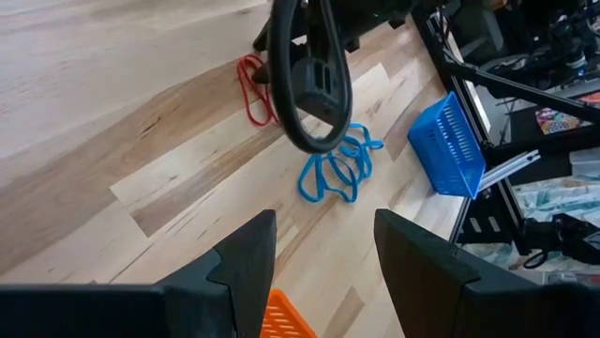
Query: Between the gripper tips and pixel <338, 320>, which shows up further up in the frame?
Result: the gripper tips
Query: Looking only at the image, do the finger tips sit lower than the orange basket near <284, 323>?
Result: no
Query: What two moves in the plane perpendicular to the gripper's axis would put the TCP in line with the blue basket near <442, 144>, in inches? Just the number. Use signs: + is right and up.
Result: 8.1, -2.5
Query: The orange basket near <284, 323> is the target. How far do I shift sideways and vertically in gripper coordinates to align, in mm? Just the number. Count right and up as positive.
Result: -24, -143
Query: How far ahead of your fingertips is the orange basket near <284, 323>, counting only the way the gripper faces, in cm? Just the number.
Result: 9.1
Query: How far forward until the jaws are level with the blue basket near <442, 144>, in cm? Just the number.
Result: 35.4
